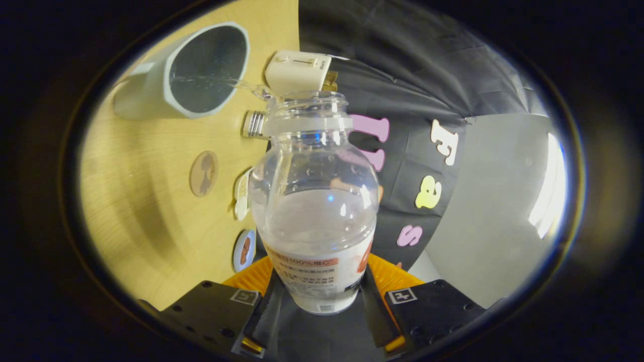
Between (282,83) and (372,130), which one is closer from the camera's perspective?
(282,83)

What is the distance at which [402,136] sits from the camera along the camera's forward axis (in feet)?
2.84

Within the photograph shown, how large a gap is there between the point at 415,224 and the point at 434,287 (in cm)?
122.7

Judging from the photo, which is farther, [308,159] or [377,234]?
[377,234]

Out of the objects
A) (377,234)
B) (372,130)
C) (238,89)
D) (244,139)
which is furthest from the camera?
(377,234)

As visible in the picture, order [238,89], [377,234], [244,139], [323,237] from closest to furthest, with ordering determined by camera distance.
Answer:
[323,237] < [238,89] < [244,139] < [377,234]

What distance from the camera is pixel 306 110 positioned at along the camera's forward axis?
6.4 cm

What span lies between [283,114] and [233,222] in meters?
0.43

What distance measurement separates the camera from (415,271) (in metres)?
1.39

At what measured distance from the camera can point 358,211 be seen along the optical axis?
7.0 centimetres

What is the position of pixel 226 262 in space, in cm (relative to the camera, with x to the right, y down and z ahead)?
(-27.0, 23.6, 34.6)

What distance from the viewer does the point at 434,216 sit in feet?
3.72

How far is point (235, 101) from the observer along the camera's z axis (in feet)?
0.81

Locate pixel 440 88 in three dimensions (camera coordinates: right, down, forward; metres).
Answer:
(0.743, -0.730, 0.666)

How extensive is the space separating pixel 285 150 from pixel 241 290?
0.09m

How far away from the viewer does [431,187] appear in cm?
103.1

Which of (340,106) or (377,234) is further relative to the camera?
(377,234)

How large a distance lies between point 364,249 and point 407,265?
1.55 meters

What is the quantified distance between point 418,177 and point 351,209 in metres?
1.09

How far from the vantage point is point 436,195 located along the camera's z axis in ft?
3.51

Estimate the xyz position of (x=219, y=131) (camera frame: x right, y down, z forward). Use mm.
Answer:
(-189, -114, 233)

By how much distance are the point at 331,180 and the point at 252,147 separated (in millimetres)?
446

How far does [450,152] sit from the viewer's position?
992 mm
